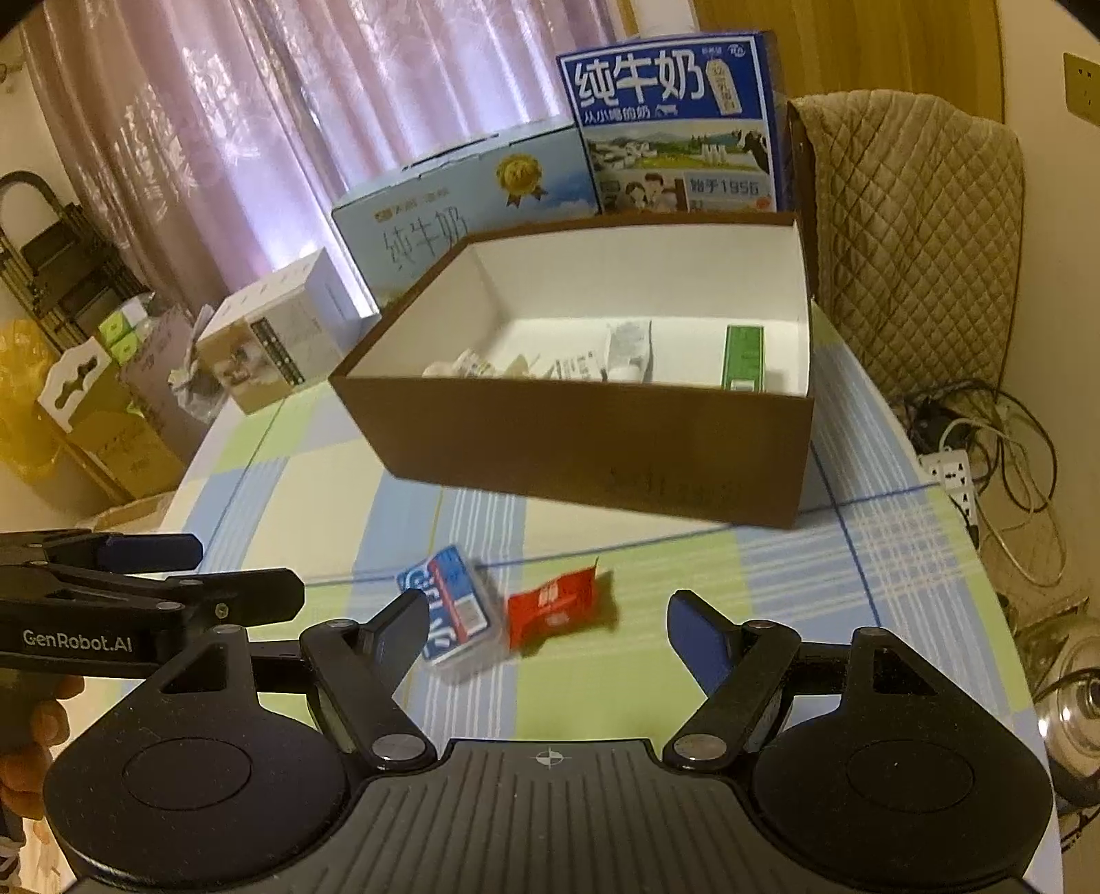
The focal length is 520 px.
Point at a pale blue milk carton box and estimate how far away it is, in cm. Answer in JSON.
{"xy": [529, 172], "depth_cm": 46.4}
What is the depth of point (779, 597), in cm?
28.7
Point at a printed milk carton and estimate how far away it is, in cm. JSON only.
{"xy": [678, 119], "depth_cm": 41.8}
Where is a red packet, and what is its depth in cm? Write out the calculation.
Position in the image: (563, 600)
Opposite edges: (543, 584), (562, 630)
Size in pixels = sqrt((562 - 543)^2 + (630 - 584)^2) = 50 px
True size: about 3.1 cm
Distance from the camera = focal length * true size / size in pixels = 520 * 3.1 / 50 = 32.2 cm
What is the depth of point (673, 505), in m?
0.34
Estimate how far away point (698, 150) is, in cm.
43.6
